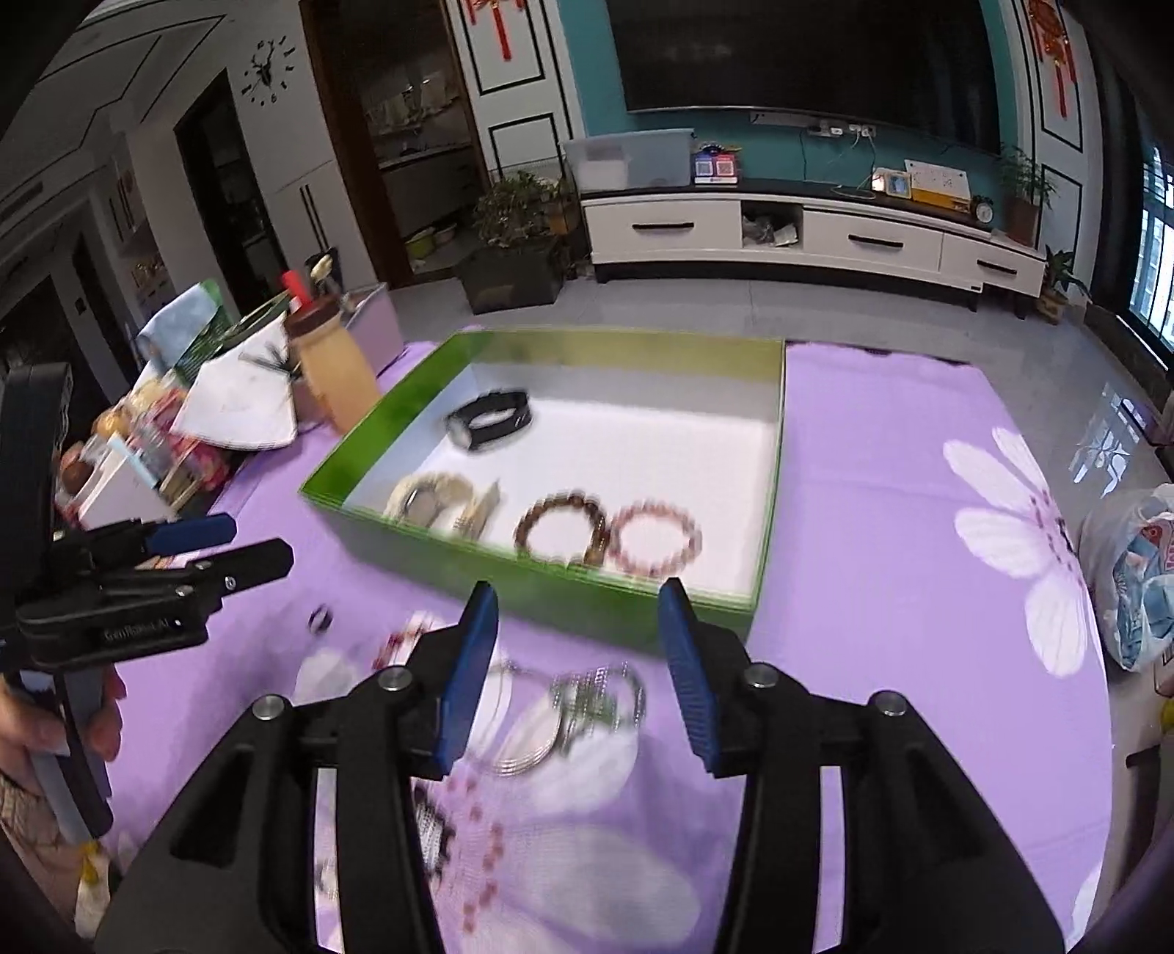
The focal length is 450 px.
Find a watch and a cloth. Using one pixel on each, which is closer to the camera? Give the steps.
Watch: pixel (470, 435), depth ≈ 35.1 cm
Cloth: pixel (915, 571), depth ≈ 21.5 cm
Compare the depths: 21.5 < 35.1
Closer: cloth
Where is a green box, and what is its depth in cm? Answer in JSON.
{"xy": [613, 607], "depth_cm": 18.7}
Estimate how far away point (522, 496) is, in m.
0.32
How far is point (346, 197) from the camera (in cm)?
200.5
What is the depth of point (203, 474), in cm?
41.4
